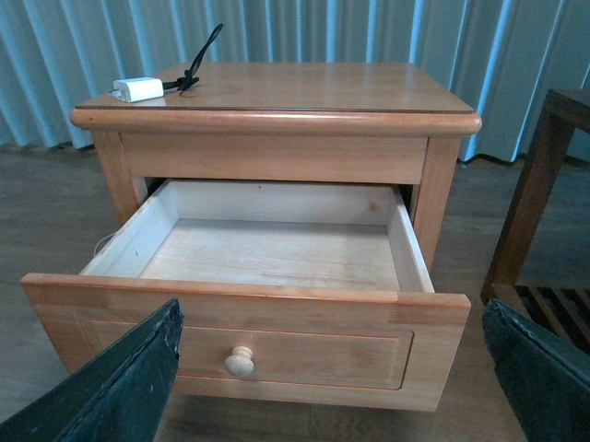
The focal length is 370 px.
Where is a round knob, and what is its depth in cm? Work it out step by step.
Location: (241, 362)
Edge pixels: (225, 361), (253, 361)
Span in the image = 253 - 225 = 28 px
Real span ≈ 2.4 cm
Depth = focal length * real span / span in the image = 370 * 2.4 / 28 = 31.7 cm
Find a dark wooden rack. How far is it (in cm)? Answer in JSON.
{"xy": [529, 201], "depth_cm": 70.2}
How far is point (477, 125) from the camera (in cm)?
40.5
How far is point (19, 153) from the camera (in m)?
1.759
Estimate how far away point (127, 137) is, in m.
0.454
